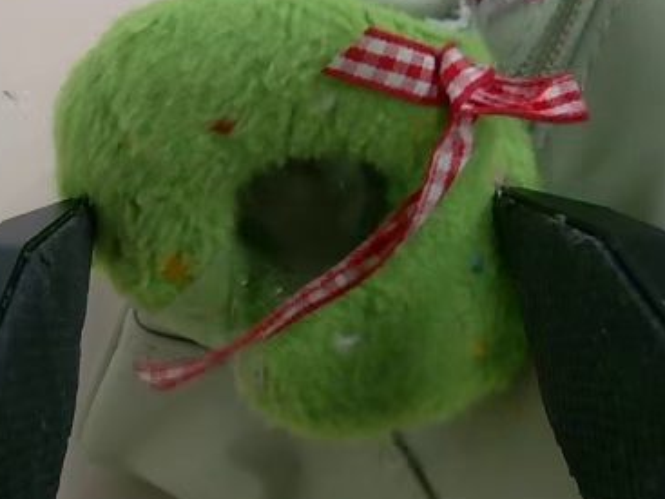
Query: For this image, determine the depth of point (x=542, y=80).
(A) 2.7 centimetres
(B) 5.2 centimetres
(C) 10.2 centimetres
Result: (C) 10.2 centimetres
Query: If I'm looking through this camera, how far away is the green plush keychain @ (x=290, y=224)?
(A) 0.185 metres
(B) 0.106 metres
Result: (B) 0.106 metres
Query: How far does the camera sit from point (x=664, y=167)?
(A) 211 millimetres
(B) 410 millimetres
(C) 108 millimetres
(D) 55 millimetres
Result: (C) 108 millimetres
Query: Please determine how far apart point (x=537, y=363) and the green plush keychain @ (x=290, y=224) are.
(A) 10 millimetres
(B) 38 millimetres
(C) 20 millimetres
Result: (B) 38 millimetres
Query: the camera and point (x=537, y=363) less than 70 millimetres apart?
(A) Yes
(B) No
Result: (B) No
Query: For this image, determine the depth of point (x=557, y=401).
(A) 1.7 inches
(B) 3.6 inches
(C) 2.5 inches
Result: (B) 3.6 inches
